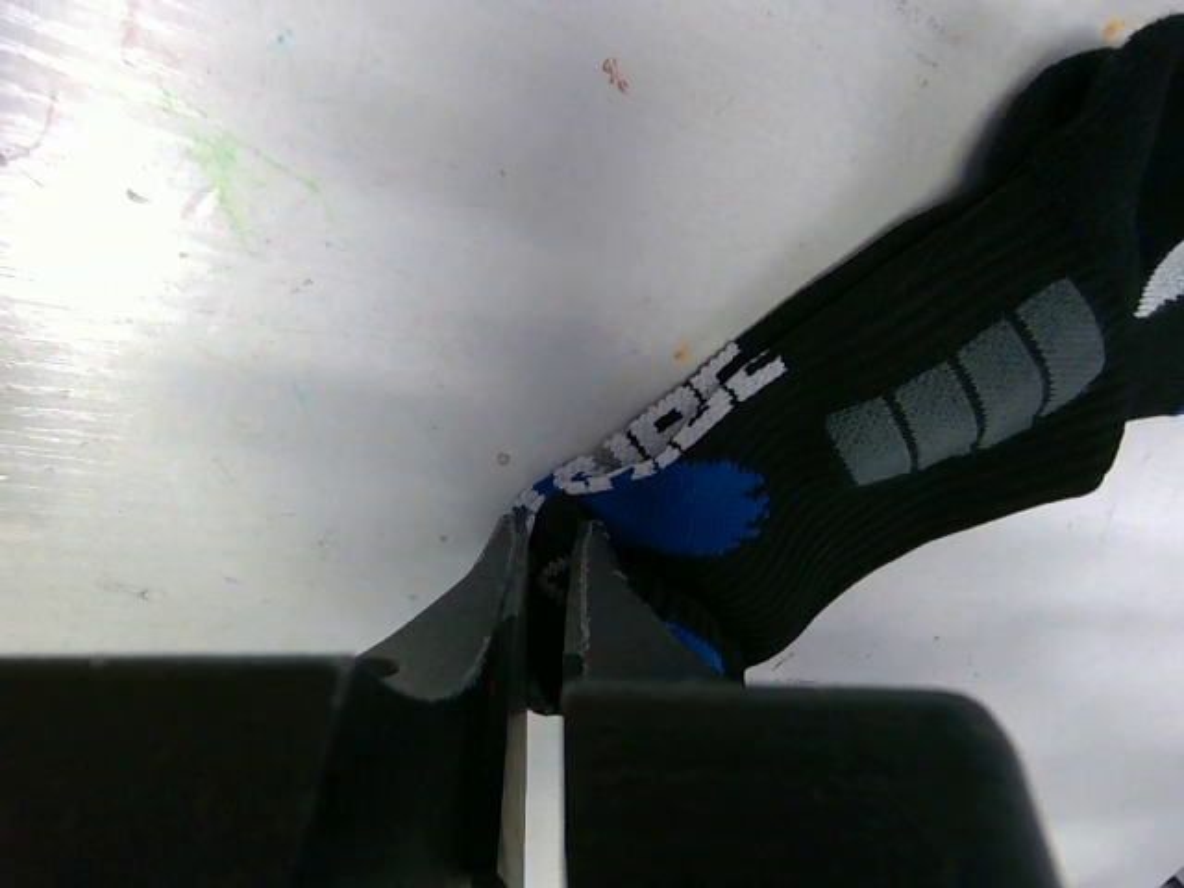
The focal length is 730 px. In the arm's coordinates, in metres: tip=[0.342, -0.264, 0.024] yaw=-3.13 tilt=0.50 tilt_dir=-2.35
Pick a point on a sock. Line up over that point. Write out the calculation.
Sock: pixel (938, 396)
Going straight down, the gripper lands at: (545, 507)
Gap right in the image ≈ 0.080 m
Gap up in the image ≈ 0.023 m
Image right, in the arm's axes = (cos(yaw), sin(yaw)) = (cos(-3.13), sin(-3.13)) = (-1.000, -0.012)
Image up, in the arm's axes = (-sin(yaw), cos(yaw)) = (0.012, -1.000)
Move = gap right × image right + gap up × image up = 0.080 × (-1.000, -0.012) + 0.023 × (0.012, -1.000) = (-0.080, -0.024) m
New position = tip + move = (0.342, -0.264) + (-0.080, -0.024) = (0.262, -0.288) m
Distance to move = √((-0.080)² + (-0.024)²) = 0.084 m
Lined up to begin with (within 0.02 m)? 0.084 ≥ 0.02, so no
